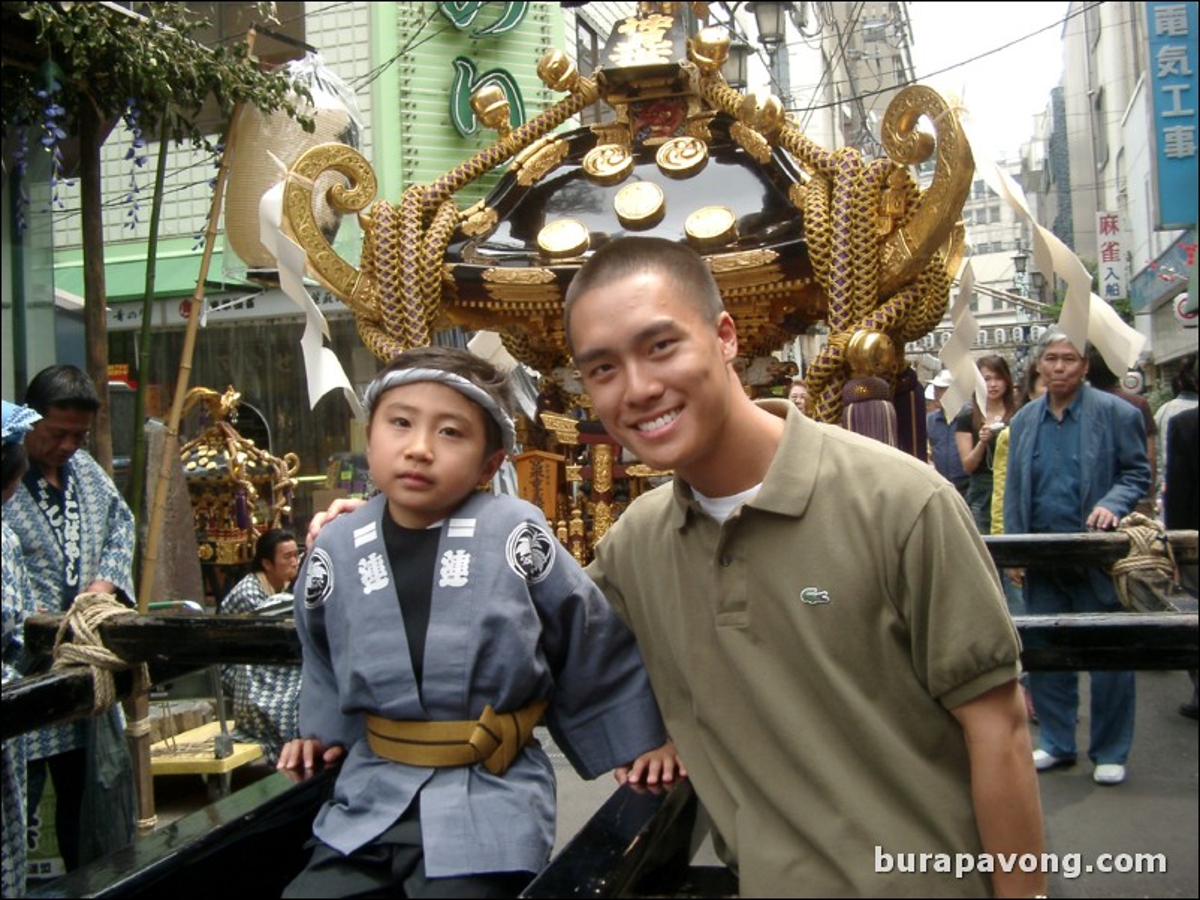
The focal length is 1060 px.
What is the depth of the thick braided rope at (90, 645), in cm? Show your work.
Opposite edges: (92, 591), (92, 714)
Actual size ≈ 24.2 cm
Size in the image = 714 - 591 = 123 px
Distance from the camera = focal length × actual size / size in the image = 1060 × 24.2 / 123 = 208.6 cm
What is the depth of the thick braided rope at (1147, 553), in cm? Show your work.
Opposite edges: (1142, 513), (1142, 578)
Actual size ≈ 13.7 cm
Size in the image = 578 - 513 = 65 px
Distance from the camera = focal length × actual size / size in the image = 1060 × 13.7 / 65 = 223.4 cm
